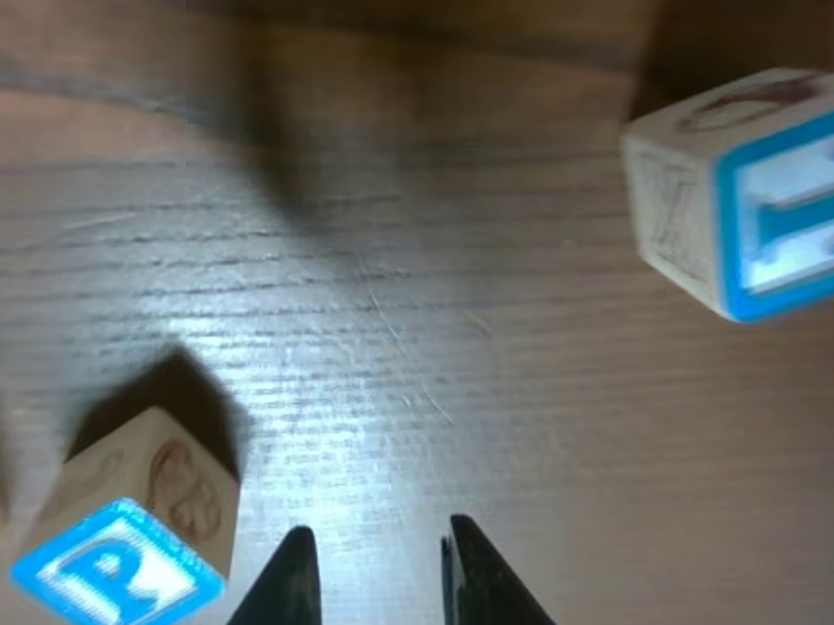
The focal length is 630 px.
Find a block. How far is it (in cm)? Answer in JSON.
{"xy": [778, 165], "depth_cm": 9.2}
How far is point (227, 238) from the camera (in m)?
0.12
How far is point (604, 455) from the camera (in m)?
0.15
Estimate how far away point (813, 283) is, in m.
0.10
